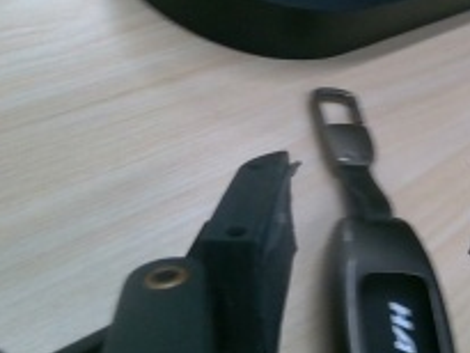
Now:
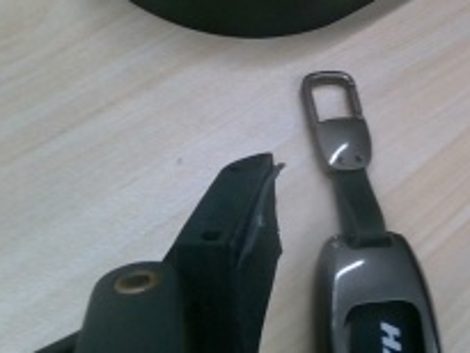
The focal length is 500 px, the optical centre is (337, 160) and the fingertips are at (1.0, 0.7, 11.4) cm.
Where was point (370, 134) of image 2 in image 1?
[372, 139]
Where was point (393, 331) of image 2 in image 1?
[402, 310]
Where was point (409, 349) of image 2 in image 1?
[420, 326]
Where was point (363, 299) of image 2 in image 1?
[375, 268]
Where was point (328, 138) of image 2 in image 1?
[335, 138]
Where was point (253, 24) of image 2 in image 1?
[267, 41]
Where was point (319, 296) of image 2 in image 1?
[332, 268]
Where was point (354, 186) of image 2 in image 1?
[361, 178]
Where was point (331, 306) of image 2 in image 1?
[344, 273]
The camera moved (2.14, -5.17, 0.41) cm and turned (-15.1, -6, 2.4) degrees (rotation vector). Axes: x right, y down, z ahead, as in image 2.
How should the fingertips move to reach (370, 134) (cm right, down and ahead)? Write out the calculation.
Match in image 1: (372, 139)
Lens distortion: small
With the camera's turn undone = (372, 139) rotated by (15.1, 6, -2.4) degrees = (425, -2)
Parallax in y = -2 − 134 = -136 px
Pixels from centre = -2 − 160 = -162 px
Depth = (focal length × move down − pixels from centre × move ahead) / parallax = (500 × (-5.17) − (-162) × 0.41) / (-136) = (-2585 − (-66.42)) / (-136) = -2518.58 / (-136) = 18.5 cm
Right of the camera = (x − centre x) × depth / focal length = (370 − 337) × 18.5 / 500 = 1.2 cm
Down from the camera = (y − centre y) × depth / focal length = (134 − 160) × 18.5 / 500 = -1.0 cm
From the fingertips = (right, down, depth) − fingertips = (1.2, -1.0, 18.5) − (1.0, 0.7, 11.4) = (0.2, -1.7, 7.1) cm
If I closed now, would that point be between the fingertips? no
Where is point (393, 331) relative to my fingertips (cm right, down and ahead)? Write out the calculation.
Match in image 1: (402, 310)
Lens distortion: small
With the camera's turn undone = (402, 310) rotated by (15.1, 6, -2.4) degrees = (456, 172)
Parallax in y = 172 − 331 = -159 px
Pixels from centre = 172 − 160 = 12 px
Depth = (focal length × move down − pixels from centre × move ahead) / parallax = (500 × (-5.17) − 12 × 0.41) / (-159) = (-2585 − 4.92) / (-159) = -2589.92 / (-159) = 16.3 cm
Right of the camera = (x − centre x) × depth / focal length = (393 − 337) × 16.3 / 500 = 1.8 cm
Down from the camera = (y − centre y) × depth / focal length = (331 − 160) × 16.3 / 500 = 5.6 cm
From the fingertips = (right, down, depth) − fingertips = (1.8, 5.6, 16.3) − (1.0, 0.7, 11.4) = (0.8, 4.9, 4.9) cm
If I closed now, would that point be between the fingertips? no
